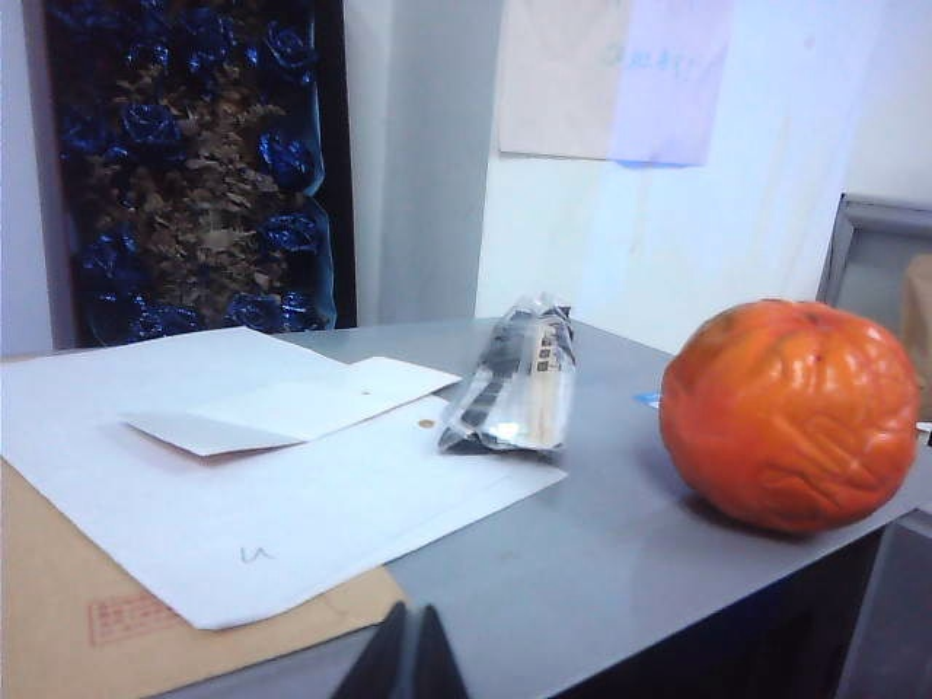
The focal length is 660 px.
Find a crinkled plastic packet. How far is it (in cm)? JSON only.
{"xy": [513, 379], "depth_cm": 30.6}
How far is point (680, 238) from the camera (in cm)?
73.9
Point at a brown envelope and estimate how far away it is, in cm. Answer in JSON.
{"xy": [102, 626], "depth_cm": 14.3}
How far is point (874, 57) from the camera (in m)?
0.862
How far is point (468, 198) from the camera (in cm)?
59.9
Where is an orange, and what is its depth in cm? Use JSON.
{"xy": [791, 415], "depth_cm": 18.7}
